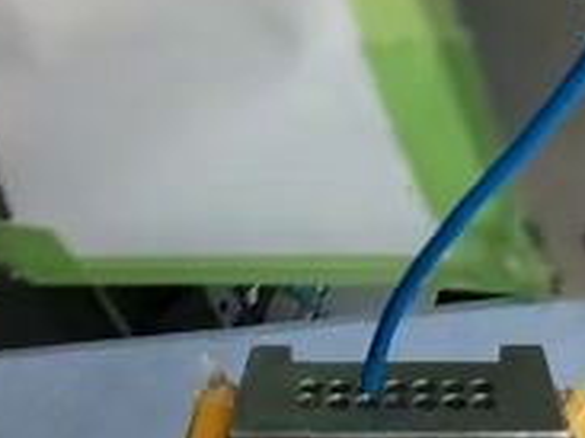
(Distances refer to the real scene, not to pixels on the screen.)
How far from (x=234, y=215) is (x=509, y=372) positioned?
0.368m

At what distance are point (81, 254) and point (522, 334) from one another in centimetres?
26.3

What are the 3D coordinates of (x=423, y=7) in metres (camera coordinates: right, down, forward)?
(0.047, -0.076, 0.350)

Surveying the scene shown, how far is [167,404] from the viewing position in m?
0.544

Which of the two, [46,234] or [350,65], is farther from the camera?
[46,234]

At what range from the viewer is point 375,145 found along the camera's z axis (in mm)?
412

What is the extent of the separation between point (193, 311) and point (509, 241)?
56.4 centimetres

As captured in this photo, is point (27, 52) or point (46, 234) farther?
point (46, 234)

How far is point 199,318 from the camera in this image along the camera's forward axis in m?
0.950

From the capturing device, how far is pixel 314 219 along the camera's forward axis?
1.527 ft

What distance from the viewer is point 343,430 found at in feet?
0.379

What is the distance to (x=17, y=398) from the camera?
57.6cm

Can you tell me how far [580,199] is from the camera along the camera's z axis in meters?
0.392

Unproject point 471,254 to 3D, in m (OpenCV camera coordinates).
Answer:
(0.083, 0.016, 0.443)

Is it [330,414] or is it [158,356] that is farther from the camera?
[158,356]

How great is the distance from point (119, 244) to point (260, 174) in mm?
130

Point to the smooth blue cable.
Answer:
(529, 132)

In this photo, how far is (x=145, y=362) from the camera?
1.738 feet
